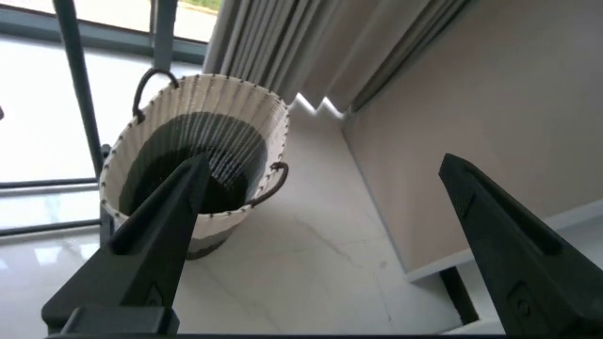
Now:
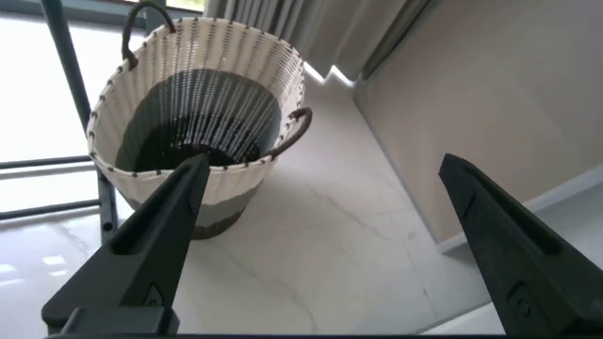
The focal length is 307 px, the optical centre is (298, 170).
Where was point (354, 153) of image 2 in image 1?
[337, 183]
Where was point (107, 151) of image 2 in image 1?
[113, 193]
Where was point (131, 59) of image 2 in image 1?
[139, 116]
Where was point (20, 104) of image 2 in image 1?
[34, 126]
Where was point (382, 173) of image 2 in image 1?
[361, 203]
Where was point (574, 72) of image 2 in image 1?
[530, 136]
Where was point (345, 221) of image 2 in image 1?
[322, 248]
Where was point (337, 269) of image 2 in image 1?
[310, 293]
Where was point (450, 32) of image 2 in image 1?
[431, 82]
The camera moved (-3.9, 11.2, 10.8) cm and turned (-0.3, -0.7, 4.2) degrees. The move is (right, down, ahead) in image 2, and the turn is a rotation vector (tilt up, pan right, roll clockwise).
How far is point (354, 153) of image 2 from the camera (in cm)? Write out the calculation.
In image 1: (337, 183)
Lens distortion: small
Without the rotation = (337, 183) rotated by (0.3, 0.7, -4.2) degrees = (342, 178)
Disparity in y = 178 − 153 = 25 px
Pixels from centre = 178 − 170 = 8 px
Depth = (focal length × move down − pixels from centre × move ahead) / disparity = (307 × 11.2 − 8 × 10.8) / 25 = (3438.4 − 86.4) / 25 = 3352 / 25 = 134.1 cm
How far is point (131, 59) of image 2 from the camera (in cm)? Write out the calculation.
In image 1: (139, 116)
Lens distortion: small
Without the rotation = (139, 116) rotated by (0.3, 0.7, -4.2) degrees = (140, 126)
Disparity in y = 126 − 59 = 67 px
Pixels from centre = 126 − 170 = -44 px
Depth = (focal length × move down − pixels from centre × move ahead) / disparity = (307 × 11.2 − (-44) × 10.8) / 67 = (3438.4 − (-475.2)) / 67 = 3913.6 / 67 = 58.4 cm
